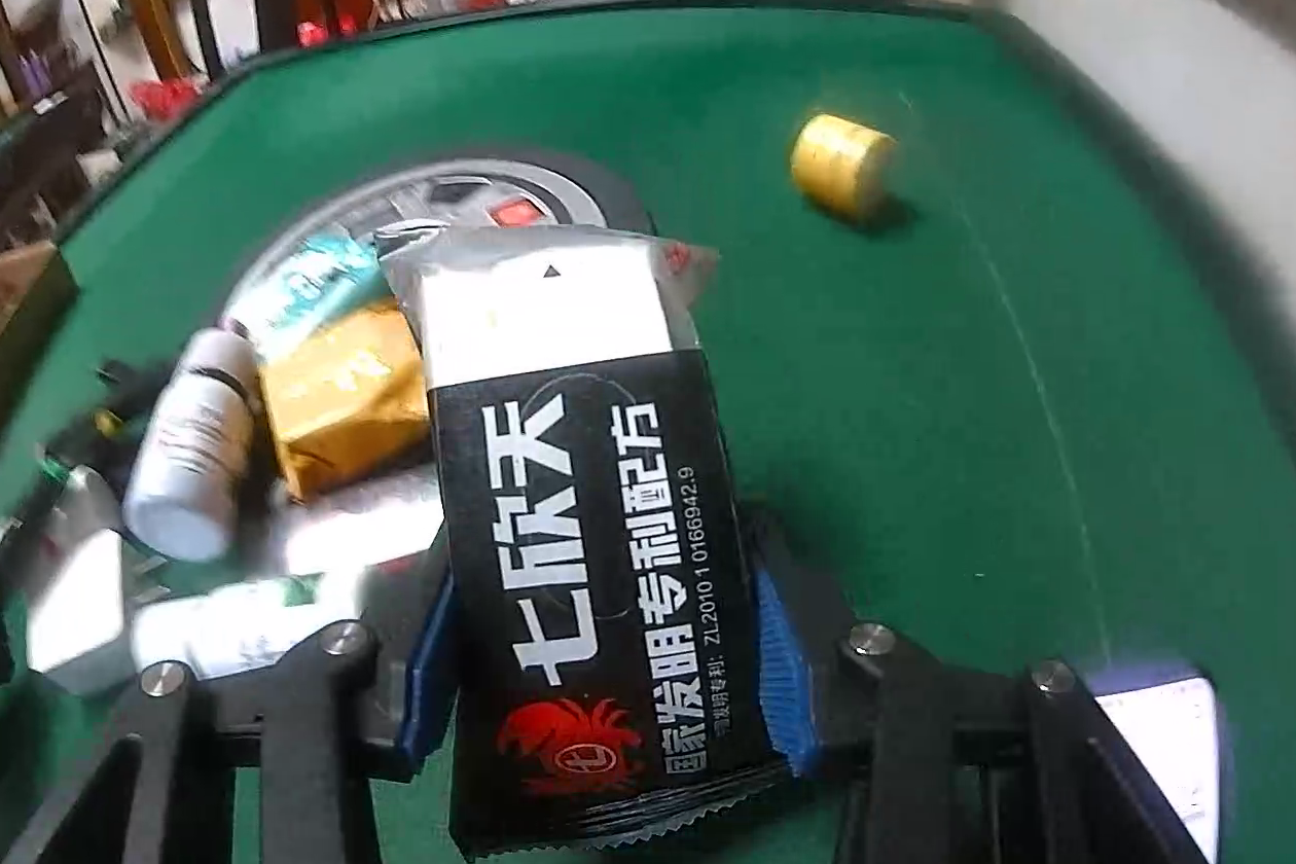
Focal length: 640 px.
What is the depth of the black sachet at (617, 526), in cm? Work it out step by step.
Real span: about 4.4 cm
Opposite edges: (449, 544), (738, 514)
Span in pixels = sqrt((738 - 449)^2 + (544 - 514)^2) = 291 px
Depth = focal length * real span / span in pixels = 640 * 4.4 / 291 = 9.7 cm
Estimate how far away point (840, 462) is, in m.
0.180
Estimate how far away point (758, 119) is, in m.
0.333
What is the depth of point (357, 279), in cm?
23.9
